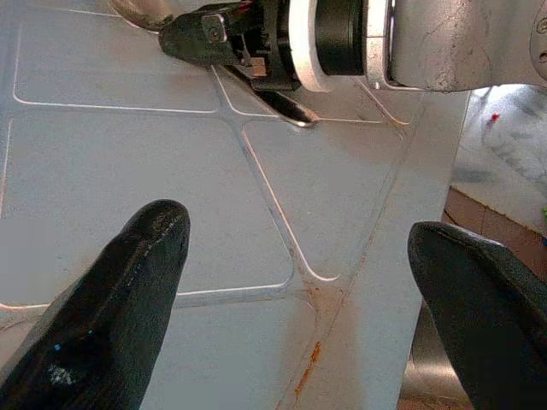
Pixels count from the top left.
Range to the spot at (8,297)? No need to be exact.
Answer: Maybe 12 cm.
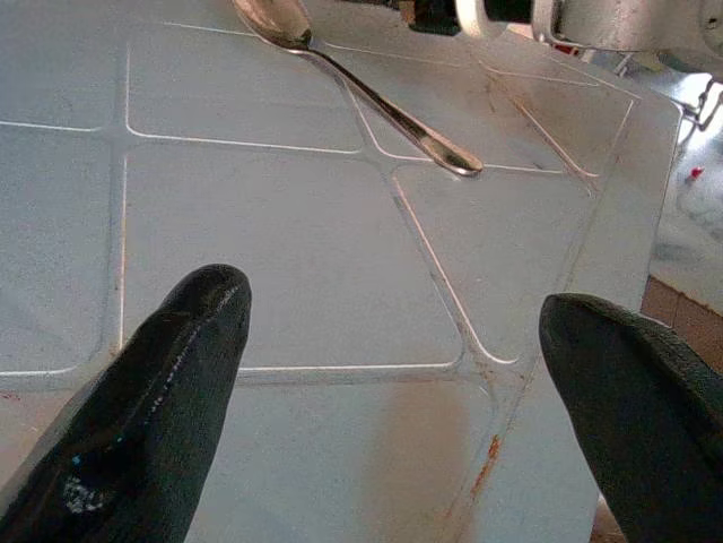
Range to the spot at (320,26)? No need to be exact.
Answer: Maybe 31 cm.
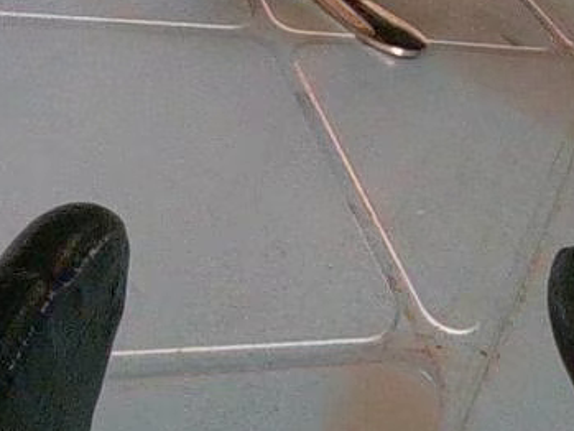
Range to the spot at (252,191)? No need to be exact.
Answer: Maybe 17 cm.
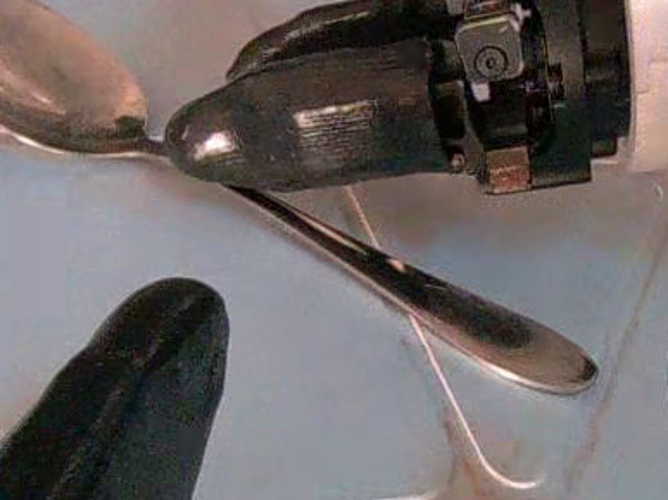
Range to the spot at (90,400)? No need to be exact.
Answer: Maybe 7 cm.
